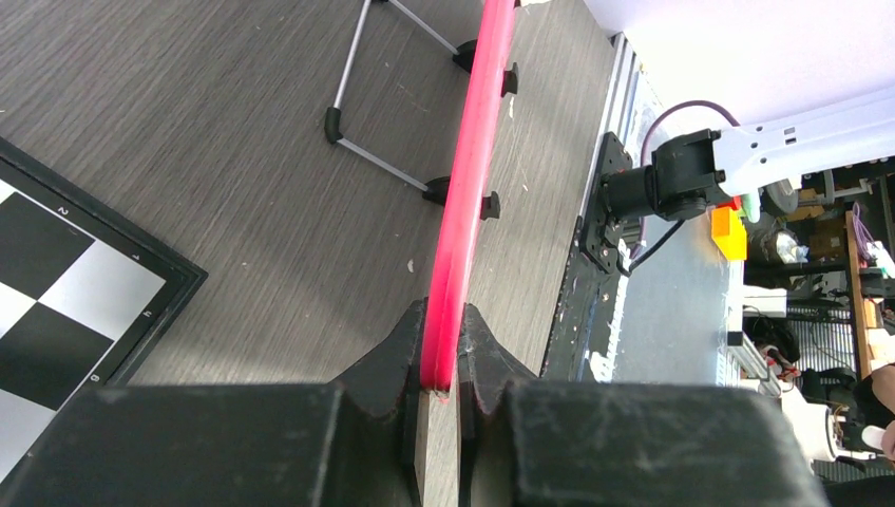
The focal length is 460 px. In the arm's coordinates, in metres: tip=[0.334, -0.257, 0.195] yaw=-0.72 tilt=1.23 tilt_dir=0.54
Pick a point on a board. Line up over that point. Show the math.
Board: pixel (97, 285)
Spot straight below the gripper: (254, 337)
Offset right in the picture ≈ -0.084 m
Offset up in the picture ≈ 0.020 m
Picture right, in the arm's axes = (cos(yaw), sin(yaw)) = (cos(-0.72), sin(-0.72)) = (0.752, -0.659)
Picture up, in the arm's axes = (-sin(yaw), cos(yaw)) = (0.659, 0.752)
Move = offset right × picture right + offset up × picture up = -0.084 × (0.752, -0.659) + 0.020 × (0.659, 0.752) = (-0.050, 0.070) m
Goal = tip + move = (0.334, -0.257) + (-0.050, 0.070) = (0.284, -0.187) m
Length of the move = √((-0.050)² + 0.070²) = 0.086 m
Lined up before the move (within 0.02 m)? 0.086 ≥ 0.02, so no
